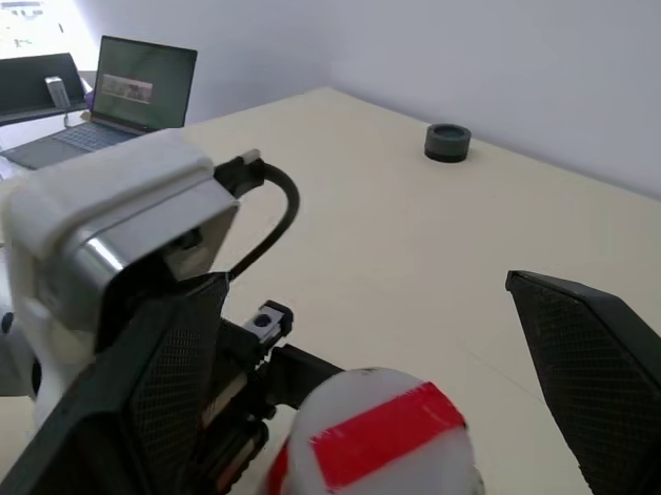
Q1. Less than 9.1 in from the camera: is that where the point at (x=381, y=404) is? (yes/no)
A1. yes

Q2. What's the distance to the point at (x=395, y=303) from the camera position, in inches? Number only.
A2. 15.0

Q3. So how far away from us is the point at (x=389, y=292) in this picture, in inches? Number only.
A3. 15.4

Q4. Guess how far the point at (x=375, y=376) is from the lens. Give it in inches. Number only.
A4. 4.1

